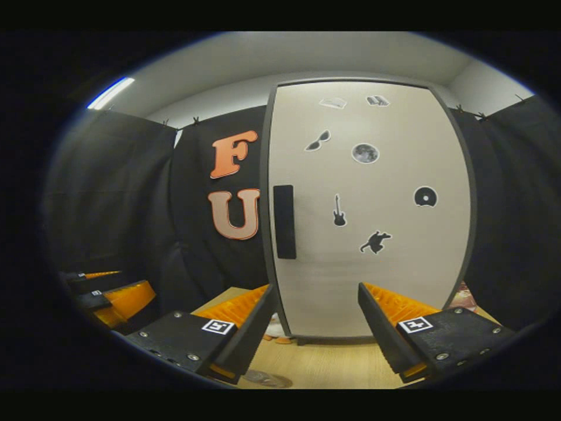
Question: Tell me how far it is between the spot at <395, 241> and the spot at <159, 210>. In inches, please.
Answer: around 53.1 in

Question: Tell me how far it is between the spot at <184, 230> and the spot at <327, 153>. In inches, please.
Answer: around 45.6 in

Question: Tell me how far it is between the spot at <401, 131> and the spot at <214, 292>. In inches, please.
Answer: around 52.5 in

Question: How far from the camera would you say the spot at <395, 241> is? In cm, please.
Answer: around 20.2 cm

